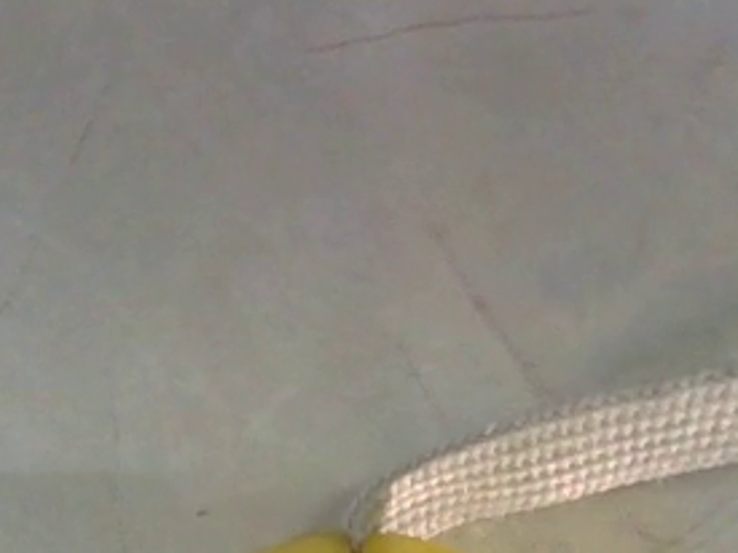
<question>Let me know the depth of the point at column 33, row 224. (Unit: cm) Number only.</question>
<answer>9.6</answer>
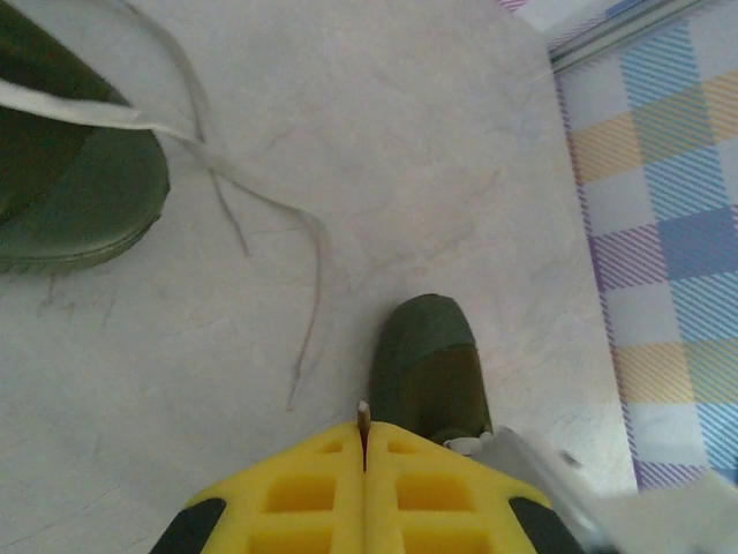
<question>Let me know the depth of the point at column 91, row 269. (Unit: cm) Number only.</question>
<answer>20.1</answer>
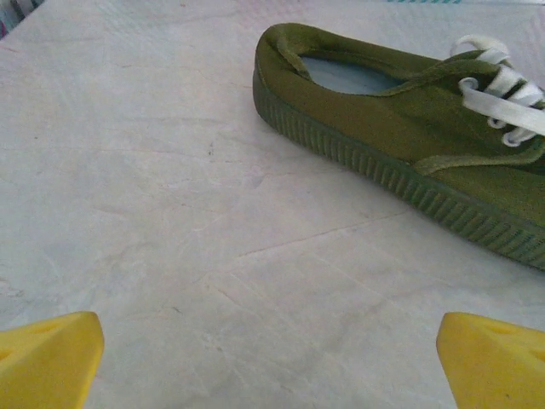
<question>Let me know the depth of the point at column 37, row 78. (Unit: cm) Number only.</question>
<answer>27.7</answer>
